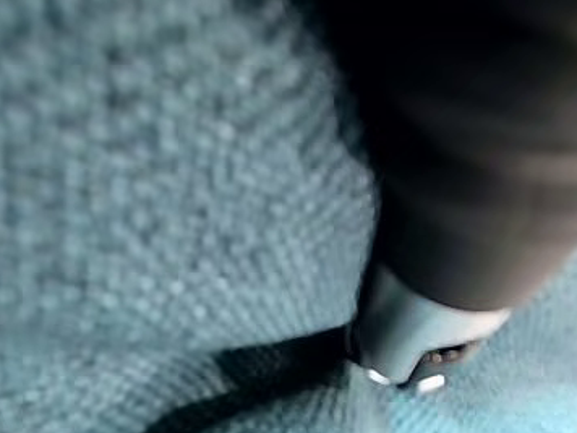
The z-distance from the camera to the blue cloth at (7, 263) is 4.9 centimeters.
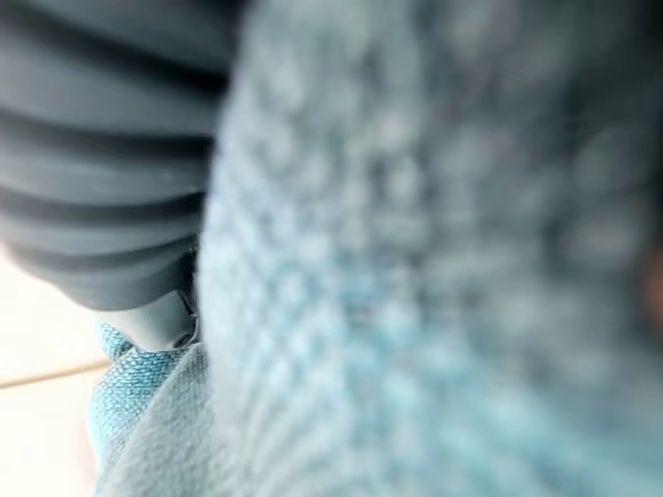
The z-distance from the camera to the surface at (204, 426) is 6.2 centimeters.
